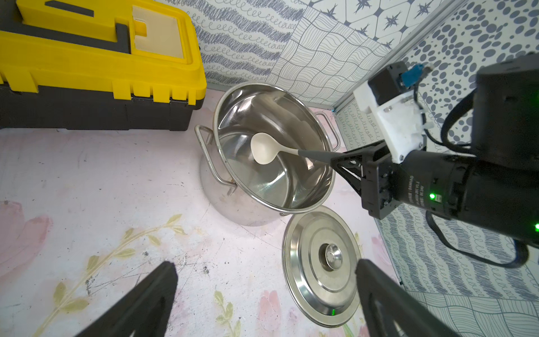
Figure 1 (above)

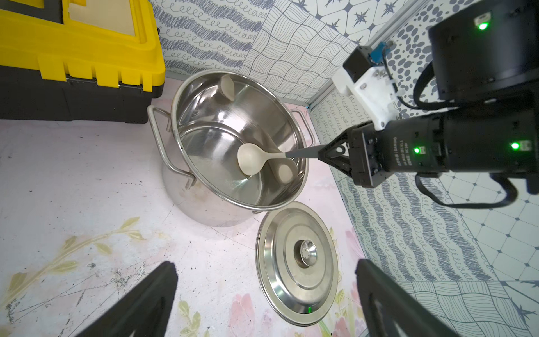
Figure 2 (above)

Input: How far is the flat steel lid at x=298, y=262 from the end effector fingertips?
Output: 40.9 cm
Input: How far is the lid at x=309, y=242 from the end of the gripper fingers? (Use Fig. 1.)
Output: 42.6 cm
